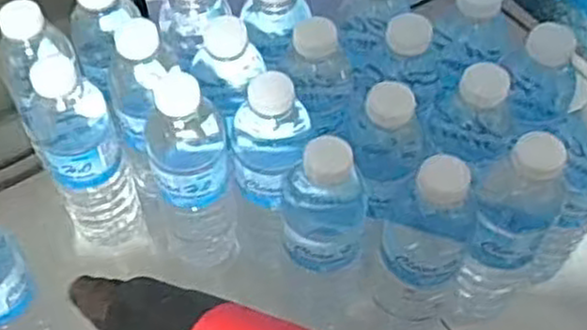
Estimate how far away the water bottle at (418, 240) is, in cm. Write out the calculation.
Opposite edges: (456, 156), (394, 322)
True size ~ 12.7 cm
Apparent size = sqrt((456 - 394)**2 + (322 - 156)**2) = 177 px
Focal length ~ 750 px
Distance from the camera = focal length * true size / apparent size = 750 * 12.7 / 177 = 53.8 cm
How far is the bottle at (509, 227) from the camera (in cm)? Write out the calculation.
Opposite edges: (536, 131), (488, 318)
True size ~ 13.8 cm
Apparent size = sqrt((536 - 488)**2 + (318 - 131)**2) = 193 px
Distance from the camera = focal length * true size / apparent size = 750 * 13.8 / 193 = 53.6 cm
